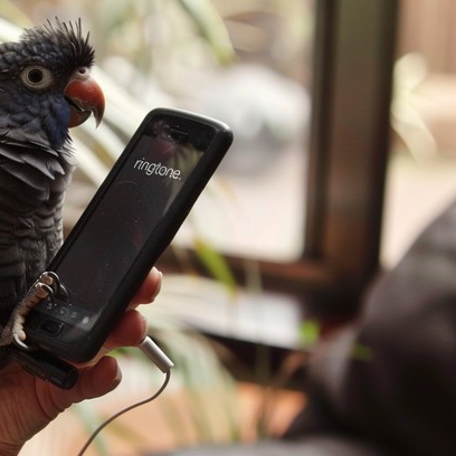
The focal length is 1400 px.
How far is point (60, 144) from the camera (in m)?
0.688
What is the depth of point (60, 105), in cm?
67.9
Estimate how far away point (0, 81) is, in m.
0.676
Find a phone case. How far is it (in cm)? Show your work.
Pixel: (125, 229)
Opposite edges: (49, 352), (199, 115)
Apparent size = √((199 − 49)² + (352 − 115)²) = 280 px
Actual size ≈ 13.4 cm
Depth = focal length × actual size / apparent size = 1400 × 13.4 / 280 = 67.0 cm
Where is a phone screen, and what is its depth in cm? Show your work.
Pixel: (127, 216)
Opposite edges: (60, 319), (186, 124)
Apparent size = √((186 − 60)² + (319 − 124)²) = 232 px
Actual size ≈ 11.1 cm
Depth = focal length × actual size / apparent size = 1400 × 11.1 / 232 = 67.0 cm
